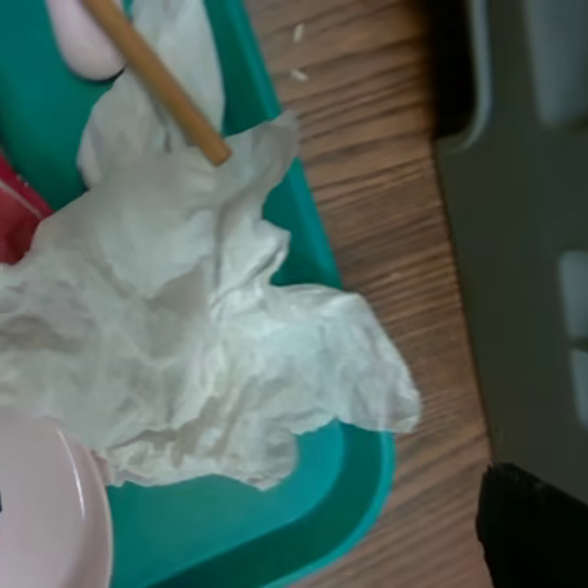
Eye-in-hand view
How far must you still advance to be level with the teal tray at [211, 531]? 0.081 meters
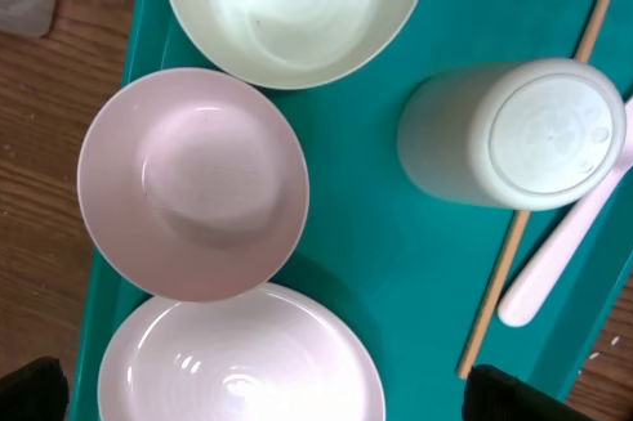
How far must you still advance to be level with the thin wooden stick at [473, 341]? 0.133 meters
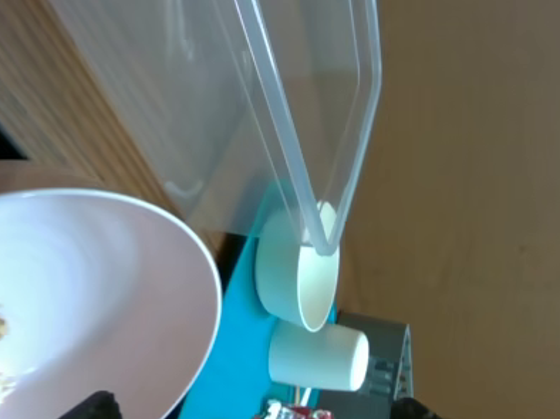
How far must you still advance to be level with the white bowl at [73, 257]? 0.094 meters
